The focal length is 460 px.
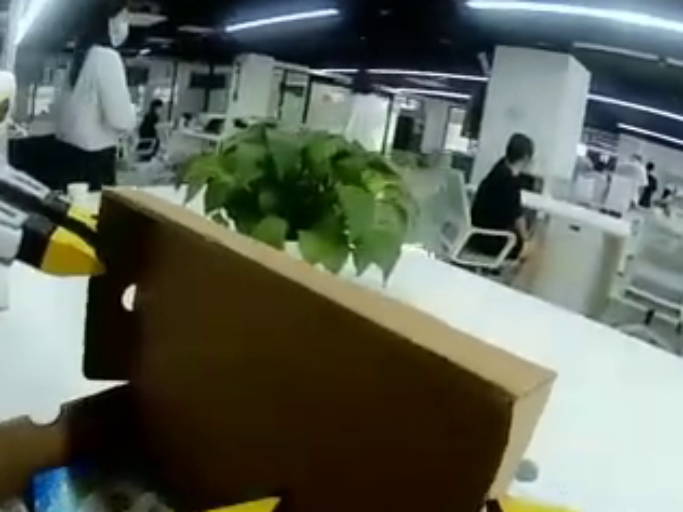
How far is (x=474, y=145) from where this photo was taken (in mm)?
5508

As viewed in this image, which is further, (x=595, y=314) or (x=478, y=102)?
(x=478, y=102)

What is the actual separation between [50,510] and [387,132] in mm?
5935

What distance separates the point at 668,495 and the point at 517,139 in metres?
2.611

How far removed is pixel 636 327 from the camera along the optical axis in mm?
2569

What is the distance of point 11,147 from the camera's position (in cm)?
200.5

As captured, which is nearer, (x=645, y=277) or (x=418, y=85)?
(x=645, y=277)

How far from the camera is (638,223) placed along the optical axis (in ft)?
8.383

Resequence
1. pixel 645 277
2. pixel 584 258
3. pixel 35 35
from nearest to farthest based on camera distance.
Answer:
pixel 645 277, pixel 584 258, pixel 35 35

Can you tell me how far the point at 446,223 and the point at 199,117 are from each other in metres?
4.687

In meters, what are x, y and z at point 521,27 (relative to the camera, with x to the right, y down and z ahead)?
(1.940, -2.630, 4.372)

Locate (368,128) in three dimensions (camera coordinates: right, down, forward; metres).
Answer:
(0.338, -1.701, 5.897)

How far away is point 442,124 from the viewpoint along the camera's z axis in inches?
224.77

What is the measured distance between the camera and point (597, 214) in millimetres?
3043

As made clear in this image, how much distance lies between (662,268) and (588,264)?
526mm

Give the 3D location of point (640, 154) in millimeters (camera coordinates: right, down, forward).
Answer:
(3993, -1496, 5122)

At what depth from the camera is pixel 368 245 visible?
0.655 metres

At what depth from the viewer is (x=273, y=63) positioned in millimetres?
6290

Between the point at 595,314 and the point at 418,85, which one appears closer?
the point at 595,314

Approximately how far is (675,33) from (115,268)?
471.6cm

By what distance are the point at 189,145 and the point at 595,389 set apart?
6076mm

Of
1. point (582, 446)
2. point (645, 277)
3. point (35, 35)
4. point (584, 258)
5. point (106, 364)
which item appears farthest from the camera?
point (35, 35)

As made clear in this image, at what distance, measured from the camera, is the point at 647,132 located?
197.63 inches
